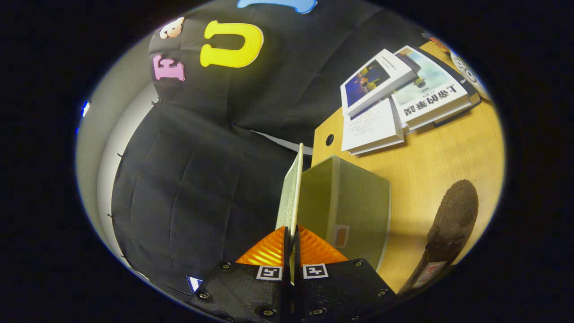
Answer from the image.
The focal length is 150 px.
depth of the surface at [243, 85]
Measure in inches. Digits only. 23.5
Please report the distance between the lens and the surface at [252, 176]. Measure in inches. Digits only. 34.2
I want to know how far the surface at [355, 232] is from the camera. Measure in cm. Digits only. 19.1
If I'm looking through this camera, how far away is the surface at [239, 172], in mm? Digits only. 850
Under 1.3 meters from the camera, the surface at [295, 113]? Yep
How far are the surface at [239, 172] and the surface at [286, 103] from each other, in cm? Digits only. 52.6
